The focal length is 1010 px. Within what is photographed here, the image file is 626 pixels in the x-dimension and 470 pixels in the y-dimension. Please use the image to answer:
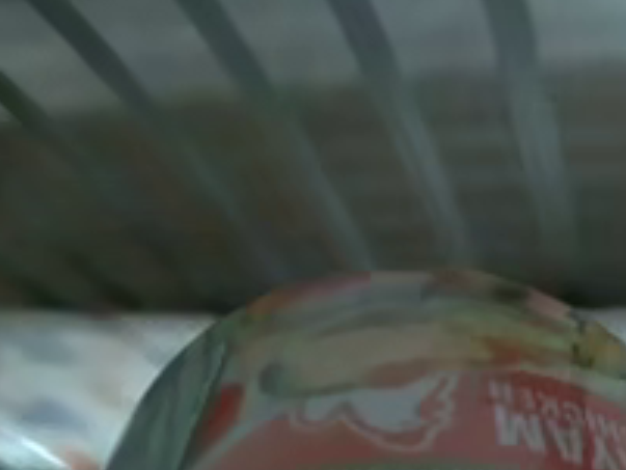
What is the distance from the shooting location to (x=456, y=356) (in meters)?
0.086

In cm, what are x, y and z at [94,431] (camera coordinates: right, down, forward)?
(-7.8, 7.1, 37.2)

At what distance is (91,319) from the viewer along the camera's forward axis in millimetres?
396

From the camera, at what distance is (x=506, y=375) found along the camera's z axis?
84 millimetres

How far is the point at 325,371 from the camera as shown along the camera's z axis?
86 mm

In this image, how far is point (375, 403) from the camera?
0.265ft

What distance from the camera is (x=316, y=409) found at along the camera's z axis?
0.082 meters

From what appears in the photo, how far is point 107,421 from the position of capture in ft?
1.220

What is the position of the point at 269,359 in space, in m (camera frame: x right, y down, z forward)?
(-0.004, 0.011, 0.090)

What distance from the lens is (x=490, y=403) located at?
8.1 centimetres

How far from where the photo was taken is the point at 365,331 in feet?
0.297

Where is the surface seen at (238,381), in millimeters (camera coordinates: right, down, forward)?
(-6, 13, 89)

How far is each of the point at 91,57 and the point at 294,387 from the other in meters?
0.225
